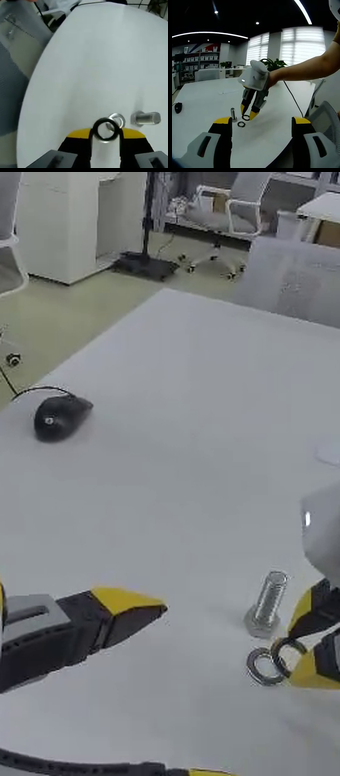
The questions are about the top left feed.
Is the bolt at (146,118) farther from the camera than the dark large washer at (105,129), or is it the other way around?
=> The dark large washer.
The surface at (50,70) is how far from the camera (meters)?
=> 0.216 metres.
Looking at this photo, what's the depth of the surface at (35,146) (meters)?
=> 0.165 metres.
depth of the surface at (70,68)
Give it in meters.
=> 0.212 metres.
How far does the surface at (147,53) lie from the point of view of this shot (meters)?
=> 0.210 metres.
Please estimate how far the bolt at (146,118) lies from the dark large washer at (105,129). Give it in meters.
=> 0.078 metres.
